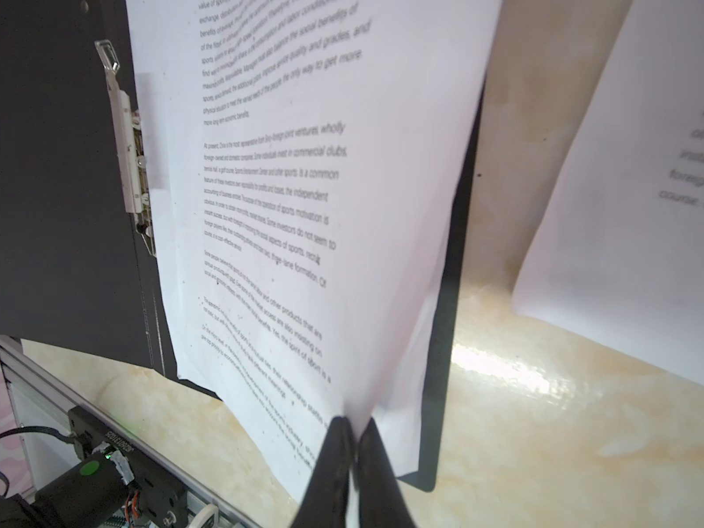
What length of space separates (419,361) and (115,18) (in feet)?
0.919

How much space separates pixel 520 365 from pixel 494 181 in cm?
8.0

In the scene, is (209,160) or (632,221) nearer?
(632,221)

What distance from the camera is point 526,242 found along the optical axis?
126 mm

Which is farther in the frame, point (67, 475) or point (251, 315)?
point (67, 475)

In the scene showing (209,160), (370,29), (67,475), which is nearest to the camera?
(370,29)

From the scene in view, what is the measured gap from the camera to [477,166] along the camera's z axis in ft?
0.416

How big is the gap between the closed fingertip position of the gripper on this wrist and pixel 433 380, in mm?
75

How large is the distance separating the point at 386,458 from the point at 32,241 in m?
0.359

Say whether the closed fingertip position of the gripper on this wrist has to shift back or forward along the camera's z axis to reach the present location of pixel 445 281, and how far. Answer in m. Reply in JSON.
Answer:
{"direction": "forward", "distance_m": 0.048}

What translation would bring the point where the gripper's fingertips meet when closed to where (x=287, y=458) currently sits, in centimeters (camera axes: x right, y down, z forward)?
(-3.0, 3.9, 5.0)

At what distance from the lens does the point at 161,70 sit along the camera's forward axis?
0.185 meters

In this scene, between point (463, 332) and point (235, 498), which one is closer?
point (463, 332)

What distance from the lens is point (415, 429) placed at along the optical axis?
164 mm

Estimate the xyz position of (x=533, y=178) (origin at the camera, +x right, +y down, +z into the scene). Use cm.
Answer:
(7.3, -3.2, 12.0)

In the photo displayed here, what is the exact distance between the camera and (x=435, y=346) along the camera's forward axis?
15.1cm

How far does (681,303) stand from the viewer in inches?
4.26

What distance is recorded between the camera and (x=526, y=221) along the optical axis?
124 millimetres

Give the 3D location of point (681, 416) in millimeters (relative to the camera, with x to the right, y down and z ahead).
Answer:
(129, 56, 116)

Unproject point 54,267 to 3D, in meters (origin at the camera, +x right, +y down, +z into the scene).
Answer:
(-0.270, 0.003, 0.267)

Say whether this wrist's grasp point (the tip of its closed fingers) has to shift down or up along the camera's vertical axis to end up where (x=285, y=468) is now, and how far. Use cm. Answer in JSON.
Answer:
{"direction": "down", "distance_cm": 4.4}

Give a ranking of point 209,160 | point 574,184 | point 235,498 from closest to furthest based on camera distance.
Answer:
point 574,184, point 209,160, point 235,498

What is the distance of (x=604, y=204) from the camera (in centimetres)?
11.2

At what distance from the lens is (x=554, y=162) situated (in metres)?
0.116

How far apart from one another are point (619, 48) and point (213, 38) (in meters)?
0.180

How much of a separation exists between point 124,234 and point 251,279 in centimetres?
15.7

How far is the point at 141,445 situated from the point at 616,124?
1.471ft
